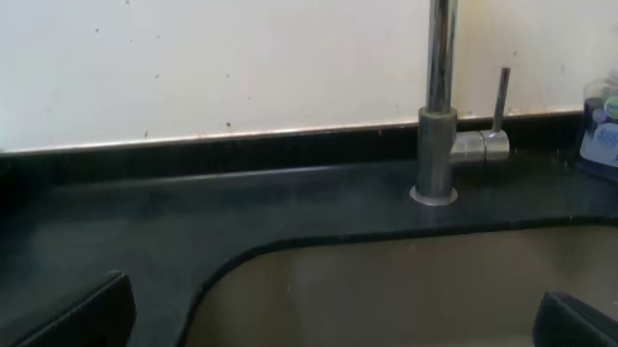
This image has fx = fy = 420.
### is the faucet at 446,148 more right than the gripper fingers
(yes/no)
yes

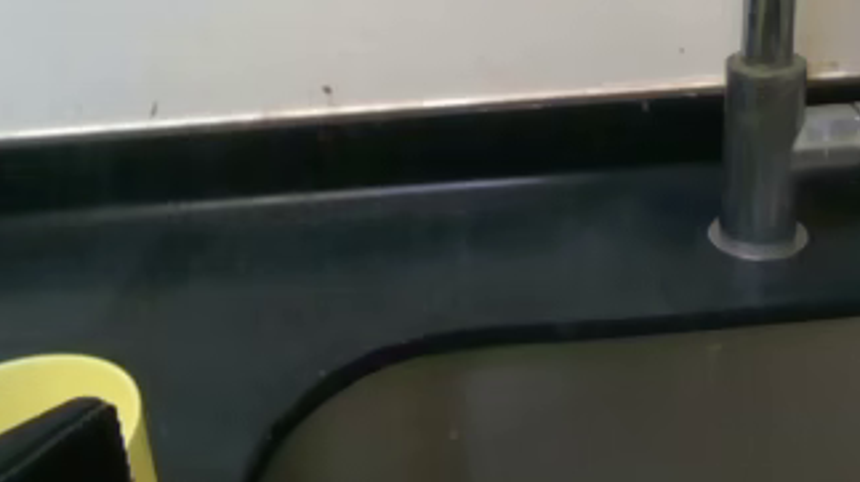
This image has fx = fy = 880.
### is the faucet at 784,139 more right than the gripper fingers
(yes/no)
yes

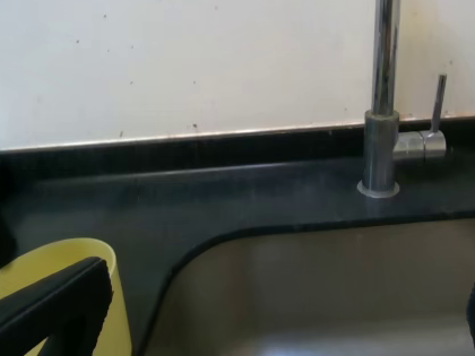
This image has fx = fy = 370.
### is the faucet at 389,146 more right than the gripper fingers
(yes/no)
yes

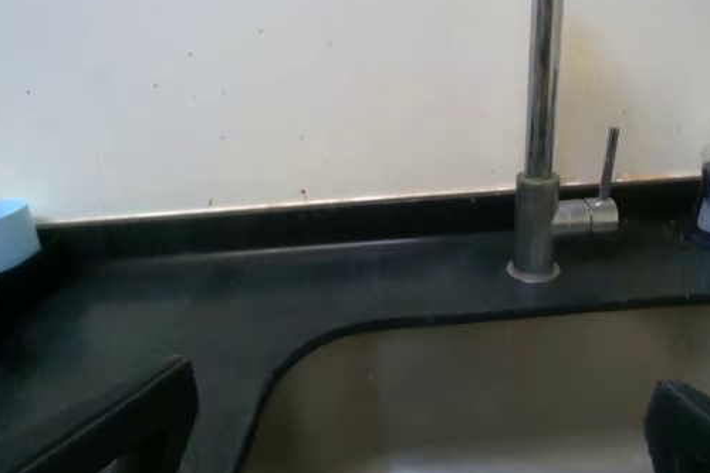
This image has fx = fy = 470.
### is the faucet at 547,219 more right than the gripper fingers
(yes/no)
yes

